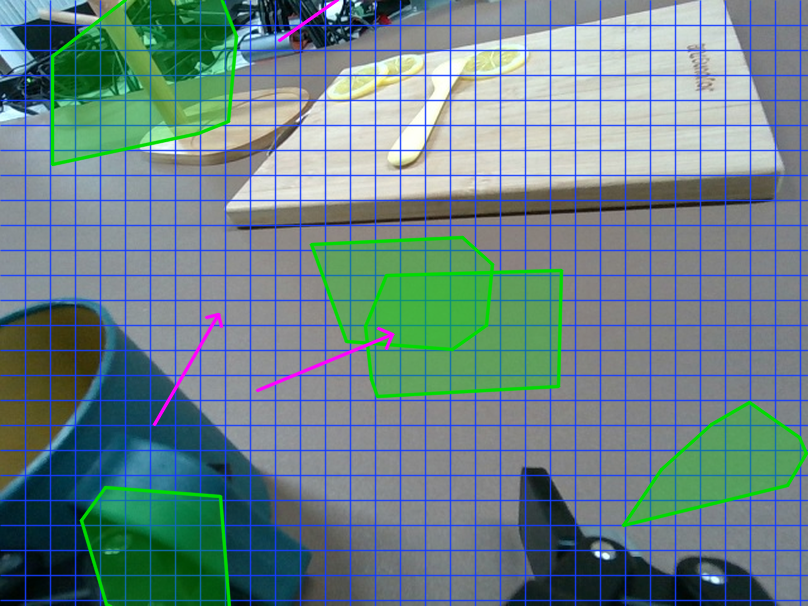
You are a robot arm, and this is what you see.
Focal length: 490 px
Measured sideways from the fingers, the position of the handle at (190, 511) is 3.9 cm to the left.
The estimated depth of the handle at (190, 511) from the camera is 11.0 cm.
